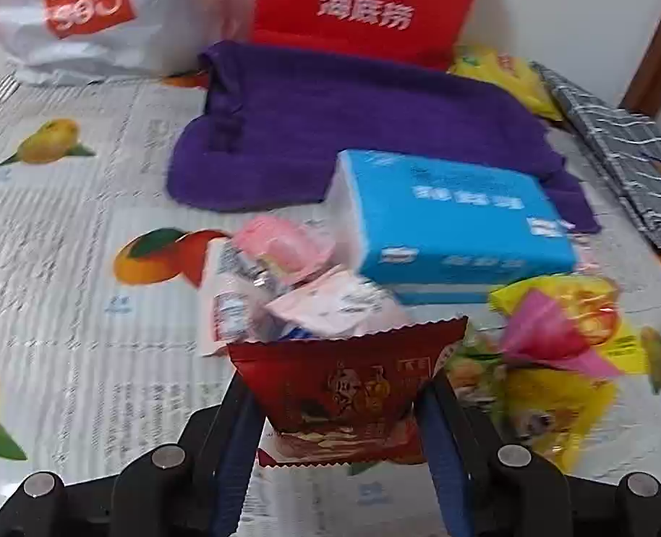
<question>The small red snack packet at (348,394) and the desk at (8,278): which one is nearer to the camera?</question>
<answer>small red snack packet</answer>
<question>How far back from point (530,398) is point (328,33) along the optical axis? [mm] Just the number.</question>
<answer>210</answer>
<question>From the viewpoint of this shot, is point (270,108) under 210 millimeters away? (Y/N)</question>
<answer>N.</answer>
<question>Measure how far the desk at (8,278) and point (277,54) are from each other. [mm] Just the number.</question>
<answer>332</answer>
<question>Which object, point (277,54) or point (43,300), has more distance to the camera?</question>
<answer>point (277,54)</answer>
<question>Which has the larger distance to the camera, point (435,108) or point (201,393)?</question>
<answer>point (435,108)</answer>
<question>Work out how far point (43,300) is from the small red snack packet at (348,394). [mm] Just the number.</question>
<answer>216</answer>
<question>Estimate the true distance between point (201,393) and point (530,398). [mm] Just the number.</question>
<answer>171</answer>
